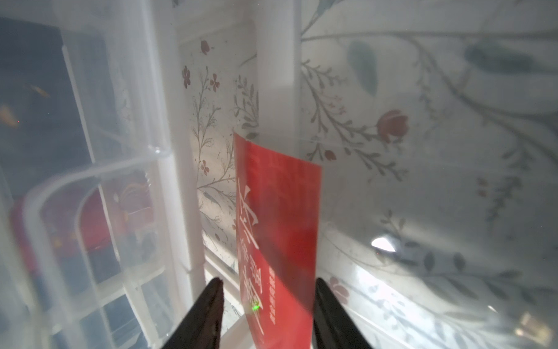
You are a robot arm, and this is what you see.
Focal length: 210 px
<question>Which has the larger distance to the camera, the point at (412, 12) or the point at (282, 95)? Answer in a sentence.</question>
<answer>The point at (282, 95) is further.</answer>
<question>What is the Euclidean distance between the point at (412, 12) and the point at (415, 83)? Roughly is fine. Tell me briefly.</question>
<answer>Close to 2 centimetres.</answer>
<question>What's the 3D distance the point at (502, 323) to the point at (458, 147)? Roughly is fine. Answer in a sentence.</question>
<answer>It comes to 6 centimetres.</answer>
